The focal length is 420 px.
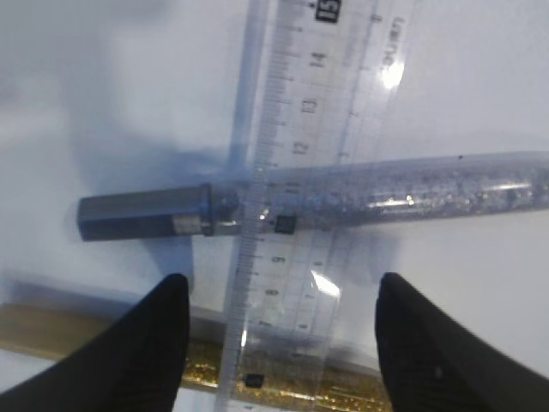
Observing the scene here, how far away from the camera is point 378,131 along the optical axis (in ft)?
0.362

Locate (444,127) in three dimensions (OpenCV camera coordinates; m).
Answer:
(0.045, -0.017, 0.112)

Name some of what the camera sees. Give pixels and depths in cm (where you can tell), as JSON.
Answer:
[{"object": "silver glitter glue pen", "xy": [369, 200], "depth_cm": 10.9}, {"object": "clear ruler", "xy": [300, 172]}]

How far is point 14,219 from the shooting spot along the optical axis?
4.42 inches

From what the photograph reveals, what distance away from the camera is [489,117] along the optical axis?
11.1 cm

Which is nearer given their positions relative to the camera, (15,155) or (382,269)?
(15,155)

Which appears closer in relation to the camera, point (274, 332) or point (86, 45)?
point (86, 45)

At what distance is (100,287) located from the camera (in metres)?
0.122

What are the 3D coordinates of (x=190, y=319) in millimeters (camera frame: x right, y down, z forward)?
(-25, 39, 128)

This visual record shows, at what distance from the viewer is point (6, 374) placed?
5.10 inches

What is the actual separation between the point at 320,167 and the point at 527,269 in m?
0.076

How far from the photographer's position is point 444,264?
127mm

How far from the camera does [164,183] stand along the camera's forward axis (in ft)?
0.367

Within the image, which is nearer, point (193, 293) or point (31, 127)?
point (31, 127)

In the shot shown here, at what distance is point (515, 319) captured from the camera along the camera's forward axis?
13.7 cm

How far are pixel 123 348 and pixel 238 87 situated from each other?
6.3cm

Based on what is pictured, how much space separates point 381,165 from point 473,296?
57mm

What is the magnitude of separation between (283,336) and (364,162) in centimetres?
5.9
